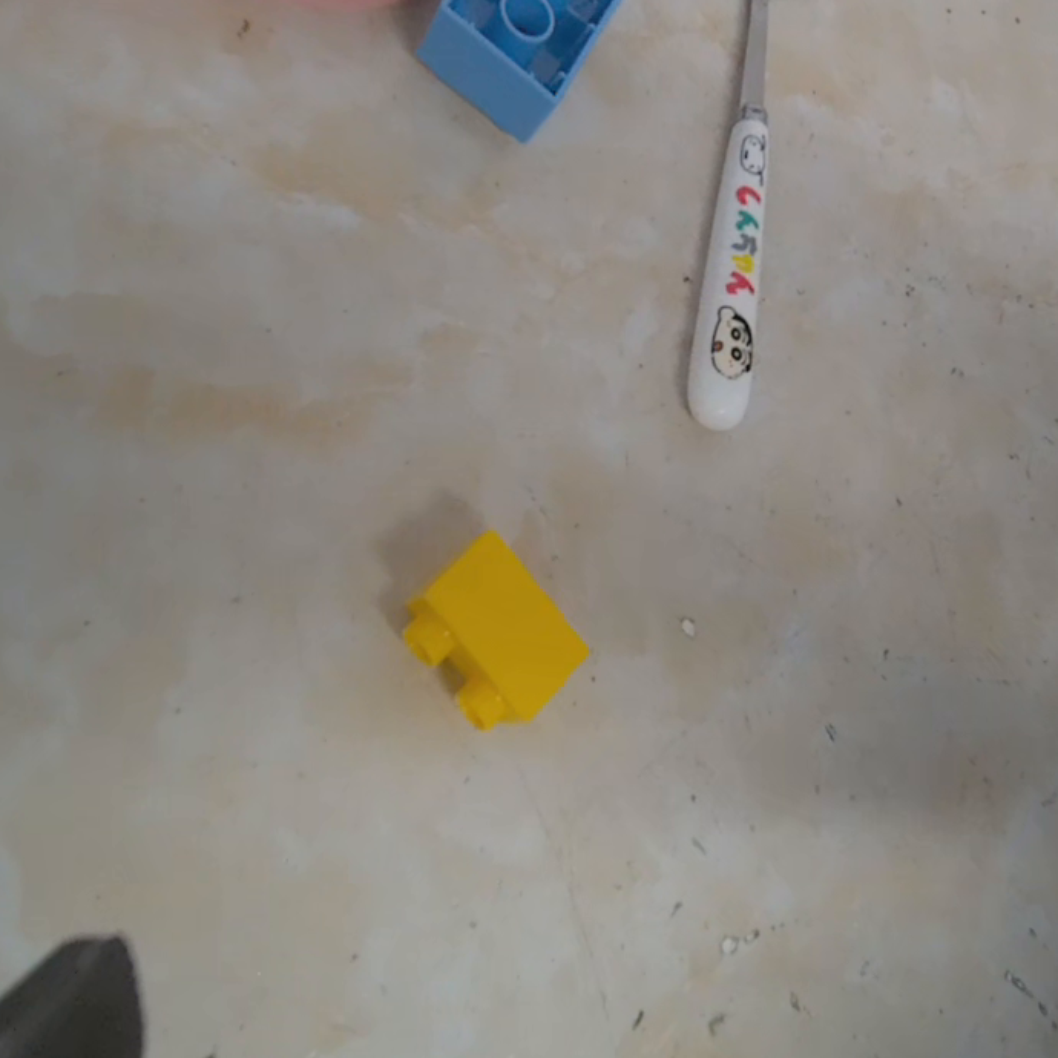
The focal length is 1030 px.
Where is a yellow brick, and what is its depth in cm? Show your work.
Location: (492, 627)
Endpoints: (439, 573), (545, 702)
Size in the image = √((545 − 439)² + (702 − 573)²) = 167 px
Actual size ≈ 3.2 cm
Depth = focal length × actual size / size in the image = 1030 × 3.2 / 167 = 19.7 cm
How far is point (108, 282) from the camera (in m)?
0.199
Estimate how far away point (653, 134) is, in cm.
27.1
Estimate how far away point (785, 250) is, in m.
0.283
